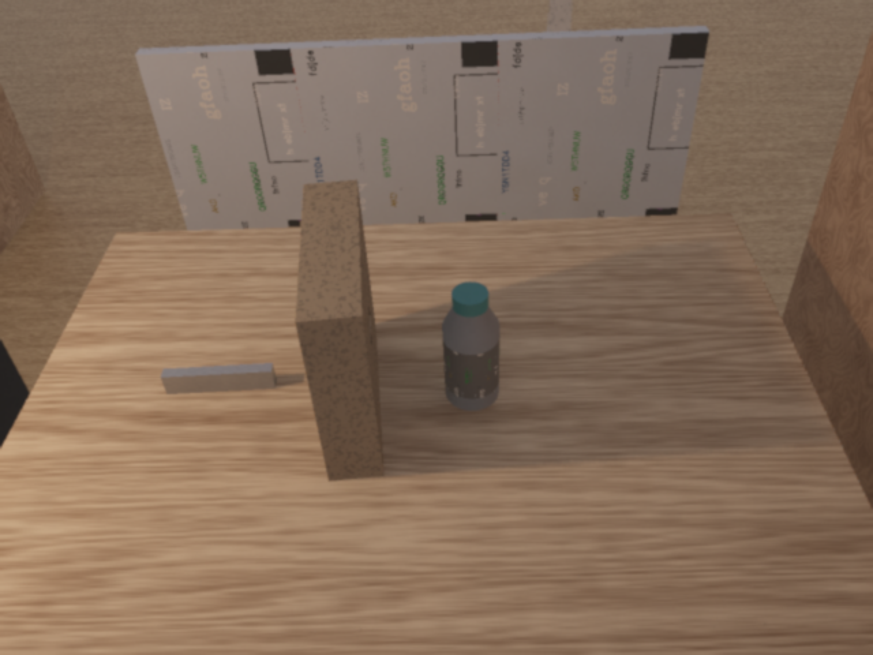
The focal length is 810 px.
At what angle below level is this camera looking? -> 41°.
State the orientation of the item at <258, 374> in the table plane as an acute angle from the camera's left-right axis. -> 2°.
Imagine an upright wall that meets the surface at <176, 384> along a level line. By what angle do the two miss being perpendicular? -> 89°.
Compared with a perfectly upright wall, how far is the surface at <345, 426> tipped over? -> 0°.
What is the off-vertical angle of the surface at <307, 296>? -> 90°.
